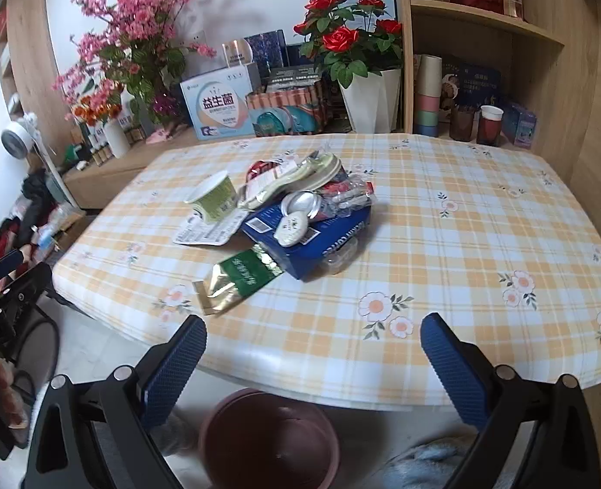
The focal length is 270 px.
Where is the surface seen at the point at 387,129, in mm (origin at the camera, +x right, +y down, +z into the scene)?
(234, -314, 652)

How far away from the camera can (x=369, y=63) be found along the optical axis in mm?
521

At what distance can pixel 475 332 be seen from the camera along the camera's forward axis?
0.794 ft

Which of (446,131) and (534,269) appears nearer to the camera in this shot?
(534,269)

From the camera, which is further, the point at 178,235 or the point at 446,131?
the point at 446,131

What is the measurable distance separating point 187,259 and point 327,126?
577 millimetres

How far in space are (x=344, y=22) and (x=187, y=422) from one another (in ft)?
3.819

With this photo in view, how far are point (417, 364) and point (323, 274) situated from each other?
16.2 centimetres

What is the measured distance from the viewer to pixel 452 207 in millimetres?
392

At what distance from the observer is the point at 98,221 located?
0.572m

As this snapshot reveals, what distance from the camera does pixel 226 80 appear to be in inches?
27.65

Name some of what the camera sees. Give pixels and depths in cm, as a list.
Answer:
- table [466,234]: 34.4 cm
- green paper cup [212,200]: 39.1 cm
- green-gold sachet [240,280]: 33.3 cm
- blue box [314,239]: 32.7 cm
- brown bin [271,447]: 55.5 cm

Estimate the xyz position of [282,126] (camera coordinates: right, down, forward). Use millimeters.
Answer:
(-53, -330, 698)

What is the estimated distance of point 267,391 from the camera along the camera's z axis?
0.862 ft

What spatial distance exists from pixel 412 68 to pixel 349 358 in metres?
0.599

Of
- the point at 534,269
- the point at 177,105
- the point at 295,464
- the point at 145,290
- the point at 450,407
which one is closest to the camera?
the point at 450,407

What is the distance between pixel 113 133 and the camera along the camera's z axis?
3.290ft

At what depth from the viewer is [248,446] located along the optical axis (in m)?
0.501
